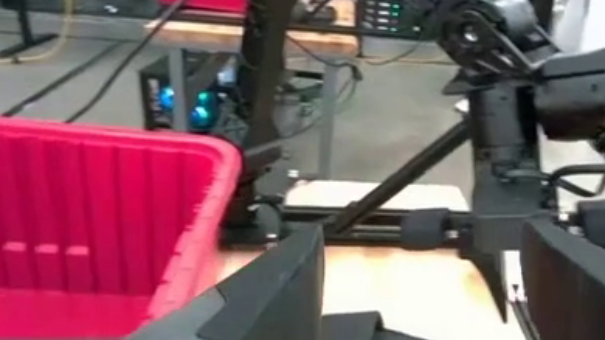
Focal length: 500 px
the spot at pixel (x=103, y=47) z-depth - 4515mm.
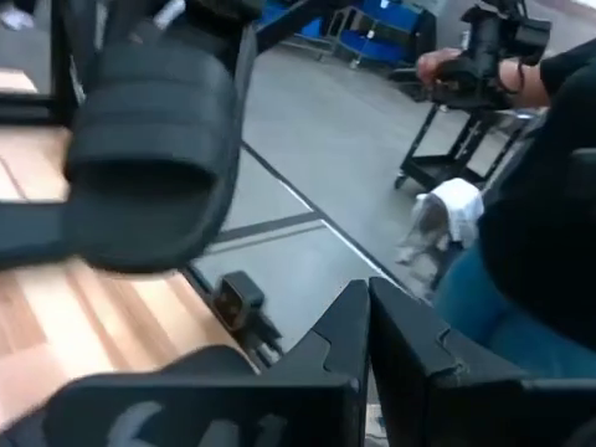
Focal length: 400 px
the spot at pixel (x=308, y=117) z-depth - 3952mm.
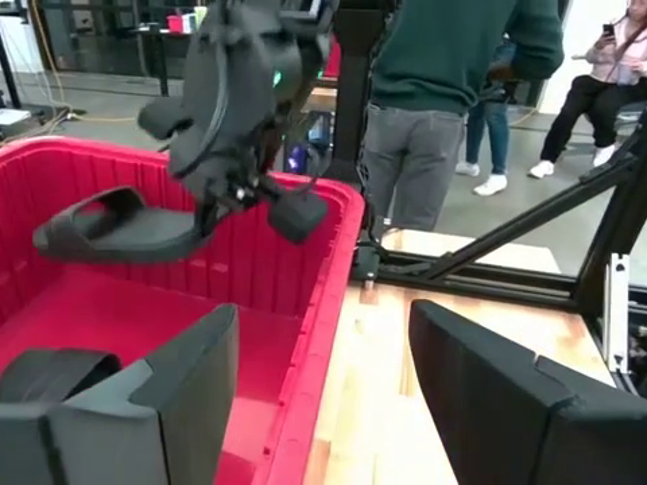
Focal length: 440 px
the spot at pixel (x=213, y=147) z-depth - 303mm.
